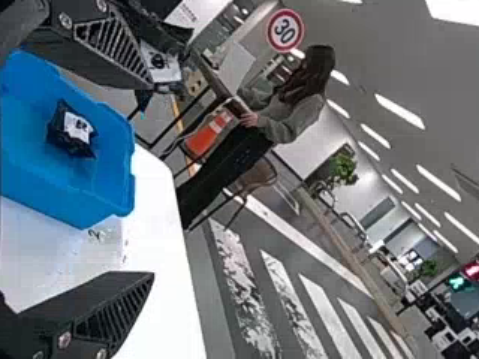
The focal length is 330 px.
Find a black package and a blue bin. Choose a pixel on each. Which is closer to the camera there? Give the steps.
Black package: pixel (71, 133), depth ≈ 53.8 cm
Blue bin: pixel (78, 190), depth ≈ 40.9 cm
Comparison: 40.9 < 53.8
Answer: blue bin
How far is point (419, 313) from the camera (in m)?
6.108
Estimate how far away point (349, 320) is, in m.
4.129
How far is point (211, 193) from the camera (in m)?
2.156
